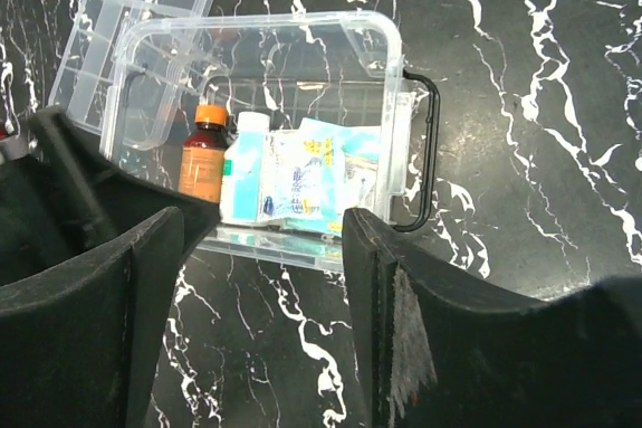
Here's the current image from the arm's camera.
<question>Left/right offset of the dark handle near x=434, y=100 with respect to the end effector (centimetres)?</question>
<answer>13.9 centimetres right or so.</answer>
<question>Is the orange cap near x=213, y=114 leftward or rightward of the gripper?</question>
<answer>Left!</answer>
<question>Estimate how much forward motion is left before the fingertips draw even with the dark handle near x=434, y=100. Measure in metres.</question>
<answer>0.198 metres in the pointing direction.</answer>
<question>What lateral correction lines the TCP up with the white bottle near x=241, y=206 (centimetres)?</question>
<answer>Close to 2.7 centimetres left.</answer>
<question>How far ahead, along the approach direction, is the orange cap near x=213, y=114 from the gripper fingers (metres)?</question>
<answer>Around 0.215 metres forward.</answer>
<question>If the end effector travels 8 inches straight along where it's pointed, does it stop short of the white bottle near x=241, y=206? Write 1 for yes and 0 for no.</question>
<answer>0</answer>
